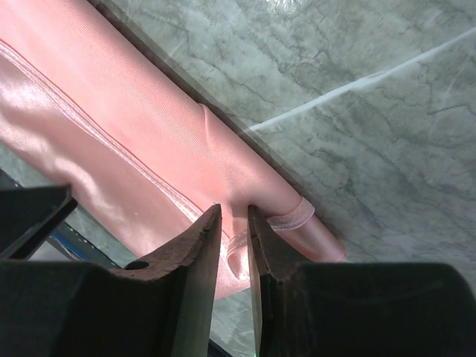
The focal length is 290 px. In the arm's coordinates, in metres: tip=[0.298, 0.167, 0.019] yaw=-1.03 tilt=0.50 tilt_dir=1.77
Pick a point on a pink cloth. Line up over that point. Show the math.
Pink cloth: pixel (91, 114)
Going straight down, the gripper lands at: (235, 209)
Error right in the image ≈ -0.090 m
Error up in the image ≈ 0.032 m
Image right, in the arm's axes = (cos(yaw), sin(yaw)) = (cos(-1.03), sin(-1.03)) = (0.515, -0.857)
Image up, in the arm's axes = (-sin(yaw), cos(yaw)) = (0.857, 0.515)
Move = error right × image right + error up × image up = -0.090 × (0.515, -0.857) + 0.032 × (0.857, 0.515) = (-0.019, 0.094) m
Goal = tip + move = (0.298, 0.167) + (-0.019, 0.094) = (0.279, 0.261) m
Distance to move = √((-0.019)² + 0.094²) = 0.096 m
Lined up before the move (within 0.02 m)? 0.096 ≥ 0.02, so no
